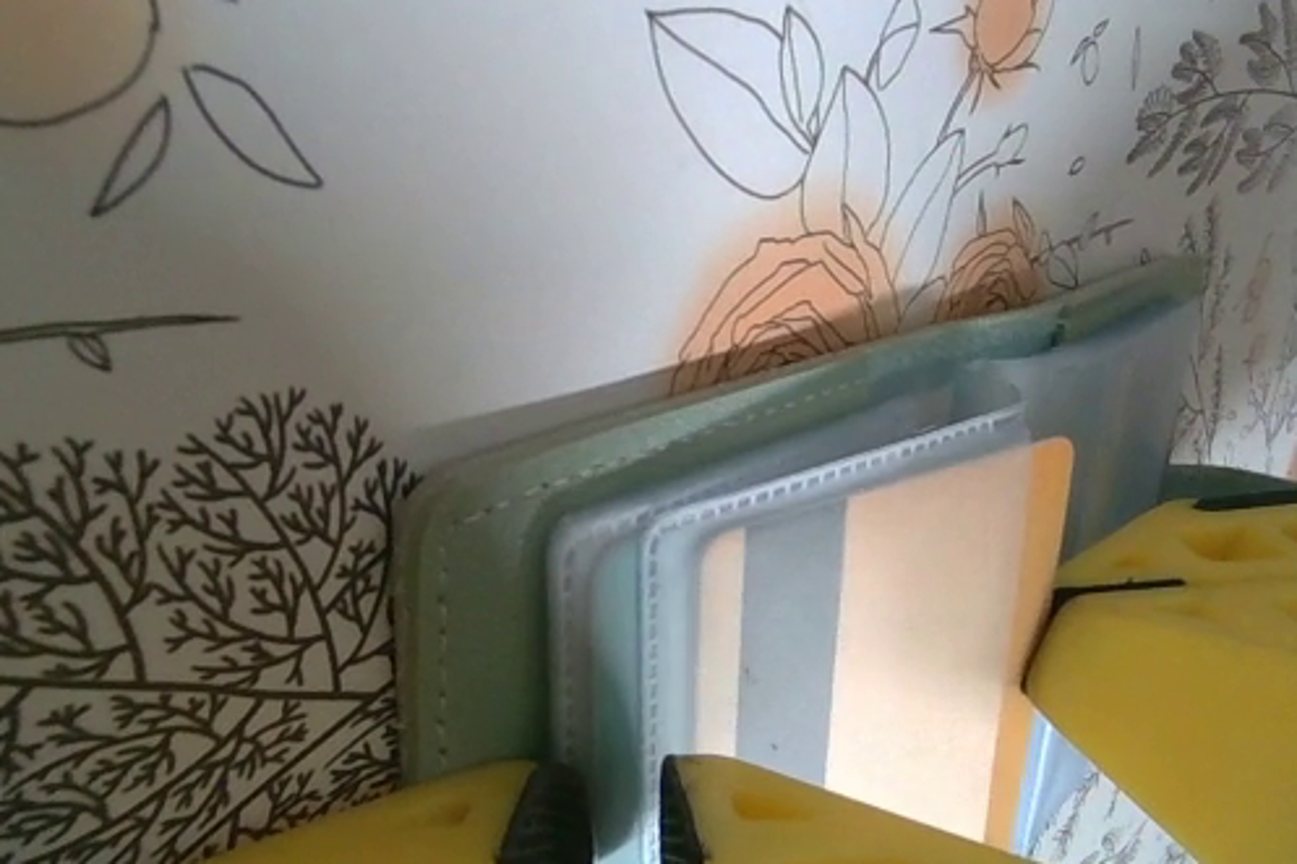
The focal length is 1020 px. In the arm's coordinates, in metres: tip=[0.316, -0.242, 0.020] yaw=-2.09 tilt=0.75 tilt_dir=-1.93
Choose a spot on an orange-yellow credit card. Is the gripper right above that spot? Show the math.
Orange-yellow credit card: pixel (925, 632)
Spot straight below the gripper: (600, 799)
Offset right in the picture ≈ 0.047 m
Offset up in the picture ≈ 0.000 m
Picture right, in the arm's axes = (cos(yaw), sin(yaw)) = (cos(-2.09), sin(-2.09)) = (-0.496, -0.868)
Picture up, in the arm's axes = (-sin(yaw), cos(yaw)) = (0.868, -0.496)
Move = offset right · picture right + offset up · picture up = 0.047 · (-0.496, -0.868) + 0.000 · (0.868, -0.496) = (-0.023, -0.041) m
New position = tip + move = (0.316, -0.242) + (-0.023, -0.041) = (0.293, -0.283) m
Length of the move = √((-0.023)² + (-0.041)²) = 0.047 m
Lined up (within 0.02 m)? 0.047 ≥ 0.02, so no
